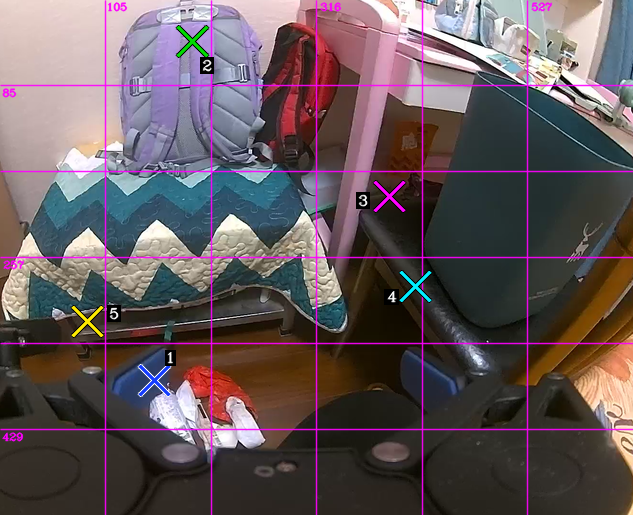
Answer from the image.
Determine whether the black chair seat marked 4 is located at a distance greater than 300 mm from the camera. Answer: yep
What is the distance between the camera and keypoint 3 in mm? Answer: The estimated depth of keypoint 3 from the camera is 1033 mm.
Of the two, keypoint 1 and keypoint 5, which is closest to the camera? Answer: Looking at keypoint 1 and keypoint 5, what sits nearer the lens is keypoint 1.
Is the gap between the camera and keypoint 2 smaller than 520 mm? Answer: nope
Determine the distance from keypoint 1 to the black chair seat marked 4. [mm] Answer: Keypoint 1 and the black chair seat marked 4 are 453 mm apart.
